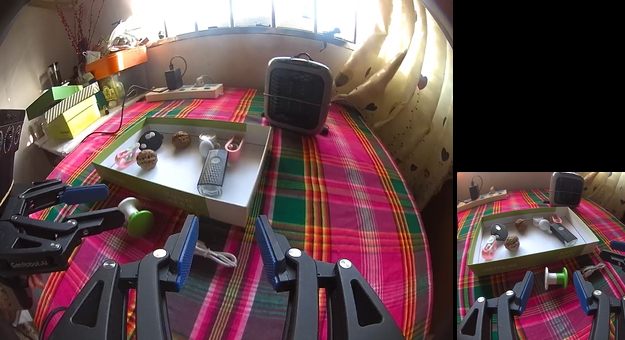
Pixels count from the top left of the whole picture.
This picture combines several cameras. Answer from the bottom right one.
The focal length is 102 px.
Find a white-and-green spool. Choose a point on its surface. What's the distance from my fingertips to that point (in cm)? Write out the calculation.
Where the fingertips would meet: at (552, 273), depth ≈ 13.1 cm
White-and-green spool: at (556, 278), depth ≈ 13.5 cm
Forward = object depth − fingertip depth = 13.5 − 13.1 = 0.4 cm
Right of the fingertips ≈ 0.4 cm
Down from the fingertips ≈ 0.8 cm
Total distance = √(forward² + right² + down²) = √(0.4² + 0.4² + 0.8²) = 1.0 cm
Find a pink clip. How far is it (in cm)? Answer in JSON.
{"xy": [489, 249], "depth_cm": 15.2}
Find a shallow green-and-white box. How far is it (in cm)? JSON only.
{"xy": [536, 258], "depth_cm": 15.3}
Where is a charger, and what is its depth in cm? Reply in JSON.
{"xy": [474, 192], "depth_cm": 28.3}
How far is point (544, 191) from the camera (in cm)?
49.0
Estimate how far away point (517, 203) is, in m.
0.34
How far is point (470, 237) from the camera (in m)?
0.20
